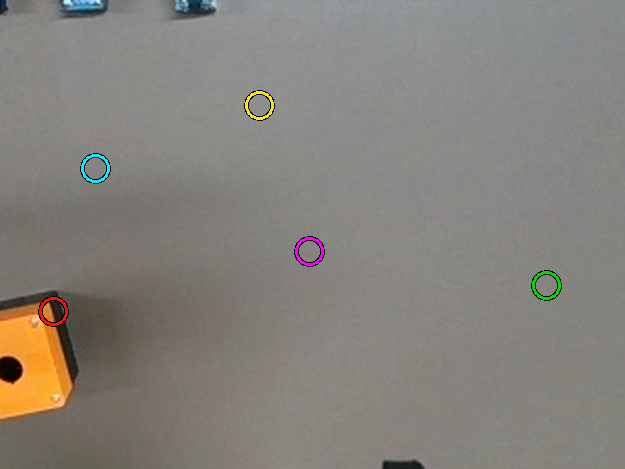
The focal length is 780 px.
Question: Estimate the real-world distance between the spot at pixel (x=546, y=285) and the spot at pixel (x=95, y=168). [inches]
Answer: The distance is about 15.2 in.

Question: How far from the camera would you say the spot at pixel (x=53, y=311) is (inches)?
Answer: Looks like 24.3 in.

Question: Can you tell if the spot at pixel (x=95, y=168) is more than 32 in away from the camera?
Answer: No.

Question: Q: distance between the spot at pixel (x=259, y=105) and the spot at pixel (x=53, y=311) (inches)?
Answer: It comes to 9.4 in.

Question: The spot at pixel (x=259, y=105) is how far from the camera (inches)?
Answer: It's 24.4 in away.

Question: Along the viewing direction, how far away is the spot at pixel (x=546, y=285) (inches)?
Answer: The depth is 26.7 in.

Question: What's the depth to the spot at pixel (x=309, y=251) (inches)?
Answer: I'd estimate 25.6 in.

